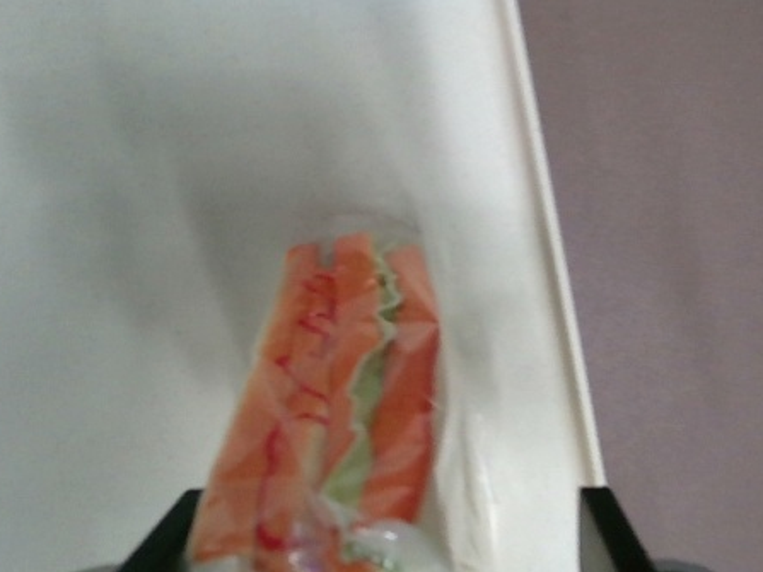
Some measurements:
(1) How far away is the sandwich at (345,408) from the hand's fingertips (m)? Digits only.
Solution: 0.031
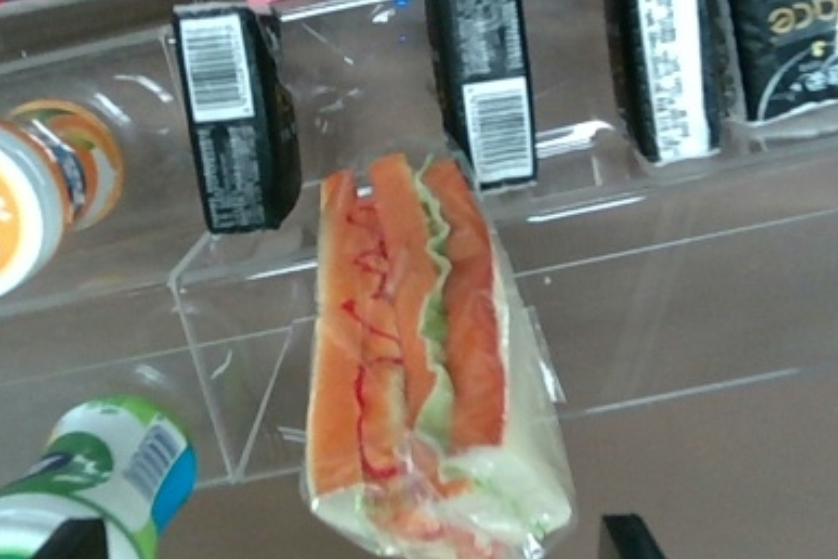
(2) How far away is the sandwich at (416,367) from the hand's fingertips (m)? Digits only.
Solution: 0.048
